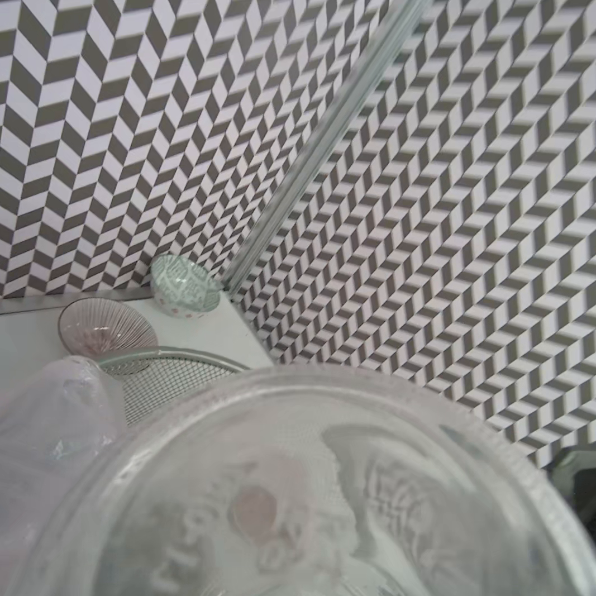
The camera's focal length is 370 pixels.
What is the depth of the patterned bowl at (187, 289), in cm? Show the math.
True size ≈ 9.8 cm
Edges: (181, 317), (188, 259)
Size in pixels = √((188 - 181)² + (317 - 259)²) = 58 px
Distance from the camera = focal length × true size / size in pixels = 370 × 9.8 / 58 = 62.5 cm
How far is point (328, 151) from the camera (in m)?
0.613
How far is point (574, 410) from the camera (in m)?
0.537
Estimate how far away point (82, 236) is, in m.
0.457
